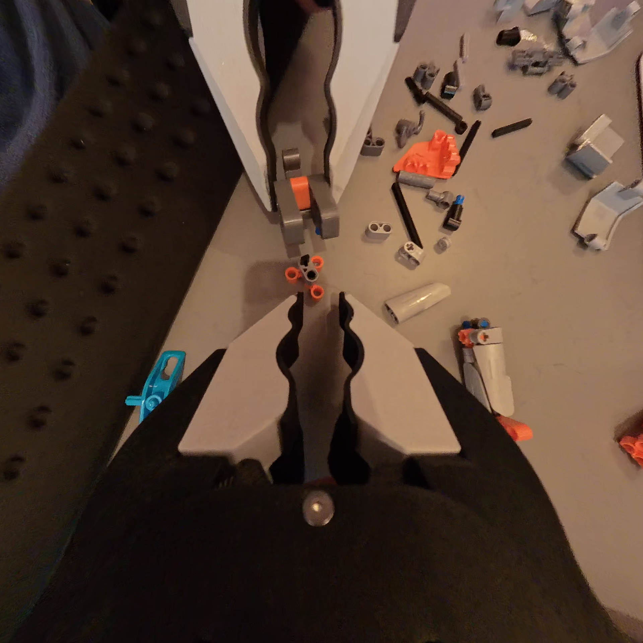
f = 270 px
Query: Now determine: the point at (252, 437) or the point at (91, 209), which is farther from the camera?
Result: That would be the point at (91, 209).
Query: Now determine: the point at (455, 88) or the point at (303, 2), which is farther from the camera?
Result: That would be the point at (455, 88).
Query: What's the camera depth reading for the point at (348, 244) (centimetres)?
Result: That's 16.9 cm.
Query: Can you measure the point at (91, 209) to the point at (455, 88) (centimetres)?
Result: They're about 23.8 cm apart.
